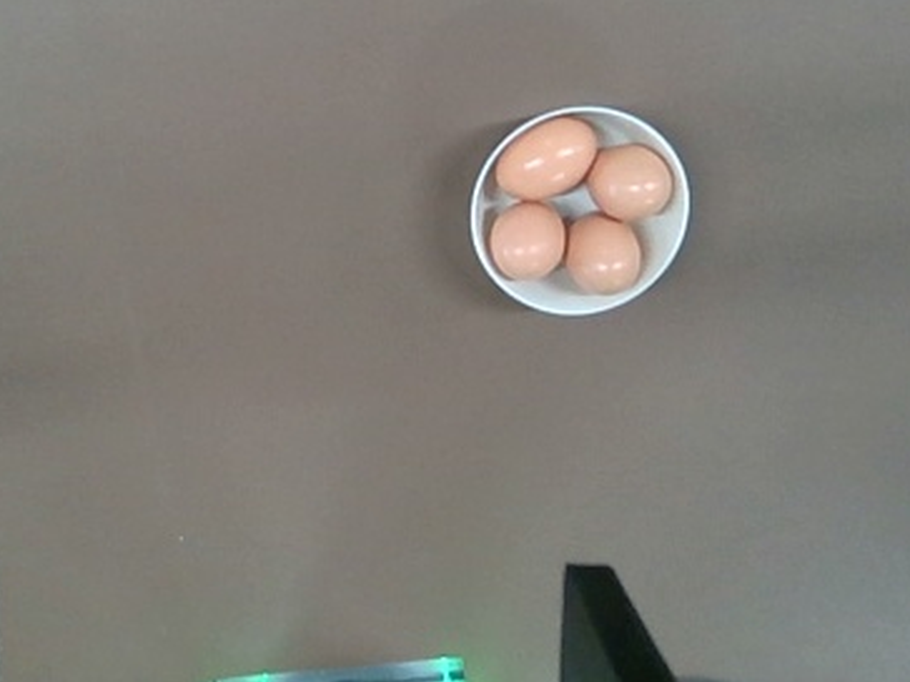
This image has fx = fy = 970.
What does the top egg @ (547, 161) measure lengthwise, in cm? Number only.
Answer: 5.8
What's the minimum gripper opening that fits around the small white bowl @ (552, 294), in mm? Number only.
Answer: 117
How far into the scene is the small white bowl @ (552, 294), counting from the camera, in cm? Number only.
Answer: 54.3
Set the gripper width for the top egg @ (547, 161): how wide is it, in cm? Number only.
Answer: 3.8
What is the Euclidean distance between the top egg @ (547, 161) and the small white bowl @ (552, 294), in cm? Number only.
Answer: 7.6
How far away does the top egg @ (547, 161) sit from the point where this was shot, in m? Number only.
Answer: 0.524
